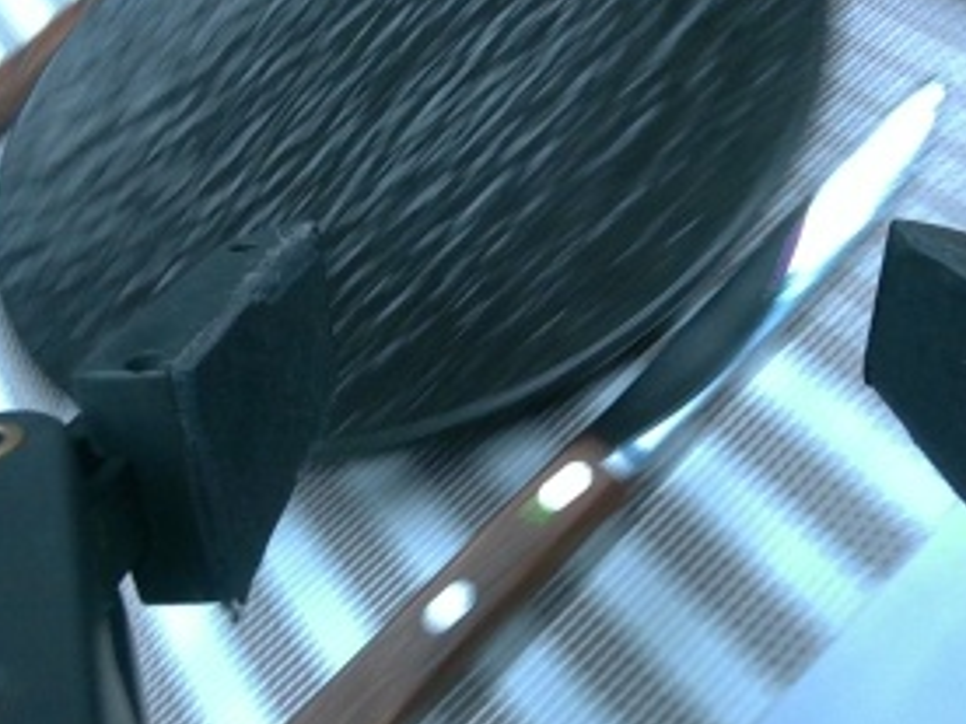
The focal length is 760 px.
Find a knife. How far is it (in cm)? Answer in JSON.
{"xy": [400, 673], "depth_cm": 12.7}
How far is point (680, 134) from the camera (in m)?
0.154
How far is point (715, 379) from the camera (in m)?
0.143
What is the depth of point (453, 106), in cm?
18.3
